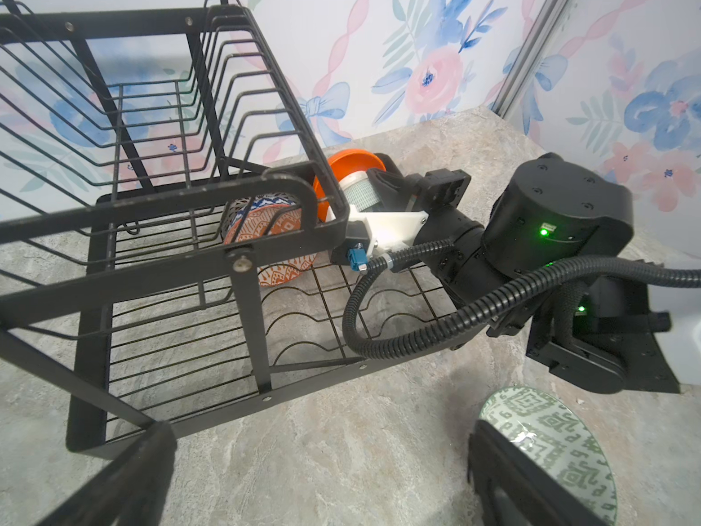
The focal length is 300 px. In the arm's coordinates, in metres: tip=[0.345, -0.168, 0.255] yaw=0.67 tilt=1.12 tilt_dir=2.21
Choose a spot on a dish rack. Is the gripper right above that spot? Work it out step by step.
Dish rack: at (121, 215)
Where the gripper would land: (303, 488)
Gap right in the image ≈ -0.065 m
Gap up in the image ≈ 0.054 m
Image right, in the arm's axes = (cos(yaw), sin(yaw)) = (cos(0.67), sin(0.67)) = (0.784, 0.621)
Image up, in the arm's axes = (-sin(yaw), cos(yaw)) = (-0.621, 0.784)
Move = gap right · image right + gap up · image up = -0.065 · (0.784, 0.621) + 0.054 · (-0.621, 0.784) = (-0.084, 0.002) m
Target = tip + move = (0.345, -0.168) + (-0.084, 0.002) = (0.261, -0.166) m
Length of the move = √((-0.084)² + 0.002²) = 0.084 m
Lined up (within 0.02 m)? 0.084 ≥ 0.02, so no
